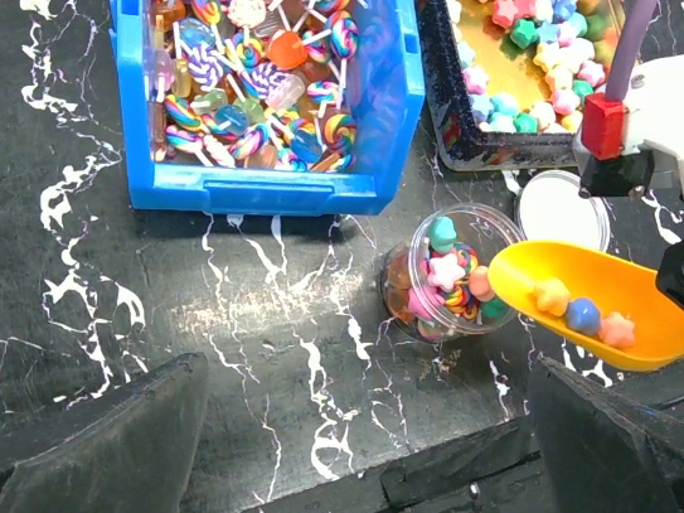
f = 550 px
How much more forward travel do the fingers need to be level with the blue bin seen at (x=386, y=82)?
8.6 inches more.
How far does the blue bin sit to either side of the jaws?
Best guess: 0.4 inches right.
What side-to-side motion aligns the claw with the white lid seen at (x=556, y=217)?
From here, 5.9 inches right.
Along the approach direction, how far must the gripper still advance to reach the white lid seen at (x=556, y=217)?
Close to 10.0 inches.
